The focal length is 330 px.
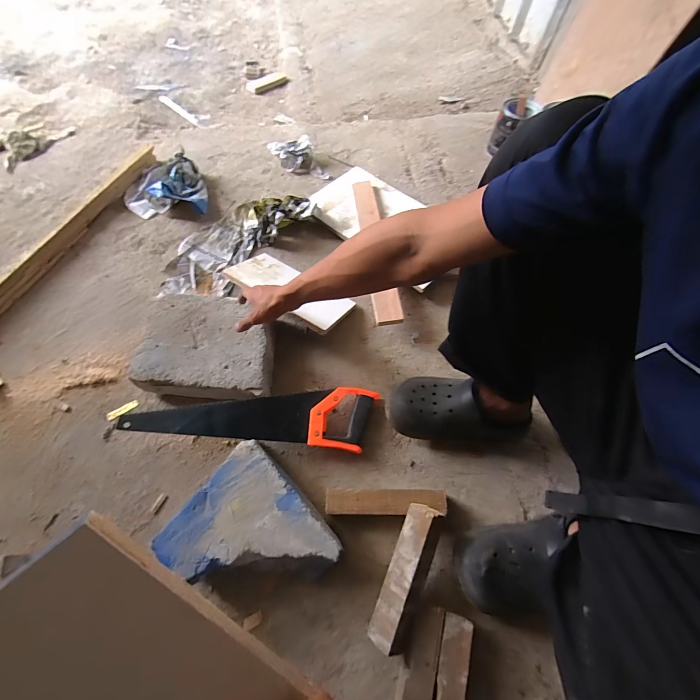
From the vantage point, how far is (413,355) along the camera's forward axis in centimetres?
70.4

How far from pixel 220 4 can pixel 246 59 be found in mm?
549

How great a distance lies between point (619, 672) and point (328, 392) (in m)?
0.489

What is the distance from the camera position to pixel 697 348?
20.6 centimetres

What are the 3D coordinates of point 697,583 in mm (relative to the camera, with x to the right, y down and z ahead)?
(303, 204, 284)

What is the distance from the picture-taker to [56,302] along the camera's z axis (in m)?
0.728

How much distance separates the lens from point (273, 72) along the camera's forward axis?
1271 millimetres

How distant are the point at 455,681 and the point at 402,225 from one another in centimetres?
58.7

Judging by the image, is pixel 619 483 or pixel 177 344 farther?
pixel 177 344

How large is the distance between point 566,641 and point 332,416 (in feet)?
1.438

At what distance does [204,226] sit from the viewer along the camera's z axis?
0.835m

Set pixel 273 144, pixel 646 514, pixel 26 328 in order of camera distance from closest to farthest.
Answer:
1. pixel 646 514
2. pixel 26 328
3. pixel 273 144

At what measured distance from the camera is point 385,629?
1.490 ft

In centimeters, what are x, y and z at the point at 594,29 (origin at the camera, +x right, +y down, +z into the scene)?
(72.7, -95.0, 96.5)

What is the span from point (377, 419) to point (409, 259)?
367mm

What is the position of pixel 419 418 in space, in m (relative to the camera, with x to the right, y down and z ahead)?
(0.122, 0.121, 0.571)

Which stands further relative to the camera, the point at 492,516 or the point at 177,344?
the point at 177,344

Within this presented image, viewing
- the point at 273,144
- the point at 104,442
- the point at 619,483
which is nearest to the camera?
the point at 619,483

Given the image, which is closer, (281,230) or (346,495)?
(346,495)

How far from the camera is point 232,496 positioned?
1.658 feet

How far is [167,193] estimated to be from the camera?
814 mm

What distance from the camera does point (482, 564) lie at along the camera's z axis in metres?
0.457
